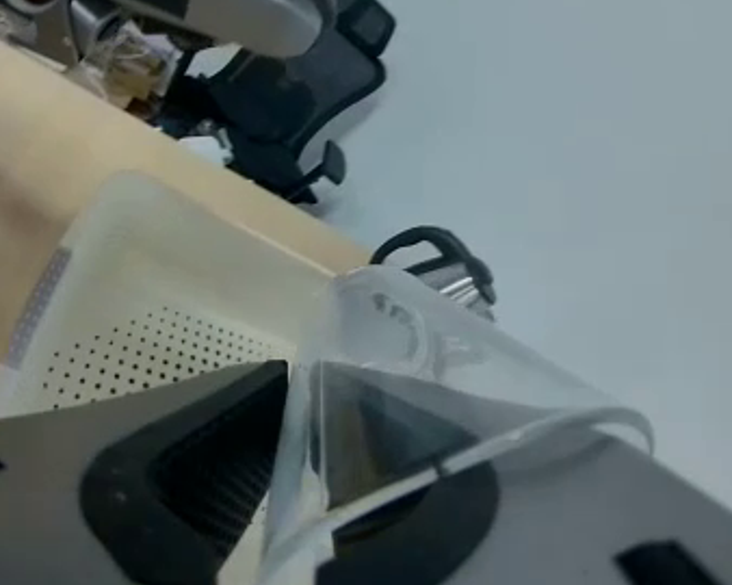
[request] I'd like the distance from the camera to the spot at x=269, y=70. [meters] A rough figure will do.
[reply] 0.92 meters
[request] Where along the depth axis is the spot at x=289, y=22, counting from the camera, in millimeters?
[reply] 79 millimeters
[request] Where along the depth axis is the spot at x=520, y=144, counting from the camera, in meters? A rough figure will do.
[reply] 0.72 meters
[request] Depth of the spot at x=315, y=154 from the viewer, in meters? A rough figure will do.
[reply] 1.18 meters
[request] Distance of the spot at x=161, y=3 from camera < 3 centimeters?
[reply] no
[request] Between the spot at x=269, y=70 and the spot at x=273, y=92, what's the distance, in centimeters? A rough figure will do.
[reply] 8 centimeters
